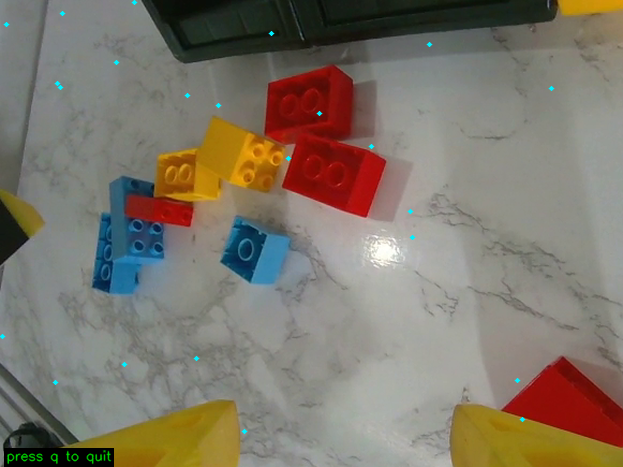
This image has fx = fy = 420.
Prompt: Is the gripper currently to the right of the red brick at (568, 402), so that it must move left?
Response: Nope

